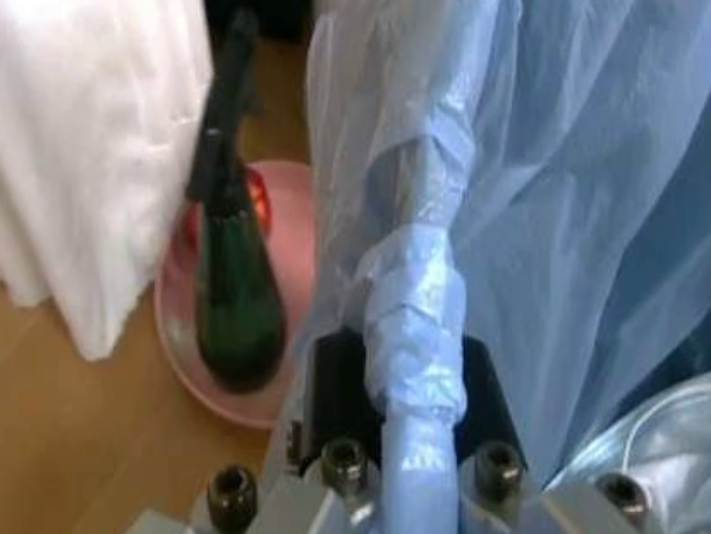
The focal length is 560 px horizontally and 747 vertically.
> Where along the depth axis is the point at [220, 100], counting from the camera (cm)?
33.0 cm, roughly.
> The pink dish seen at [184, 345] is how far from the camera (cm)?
Roughly 48.1 cm.
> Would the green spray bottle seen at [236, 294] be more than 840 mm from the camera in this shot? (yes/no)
no
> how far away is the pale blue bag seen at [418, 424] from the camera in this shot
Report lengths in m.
Its depth is about 0.089 m.
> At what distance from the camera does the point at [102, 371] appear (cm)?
Approximately 48.0 cm.
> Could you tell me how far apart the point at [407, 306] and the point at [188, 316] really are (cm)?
They're about 43.4 cm apart.
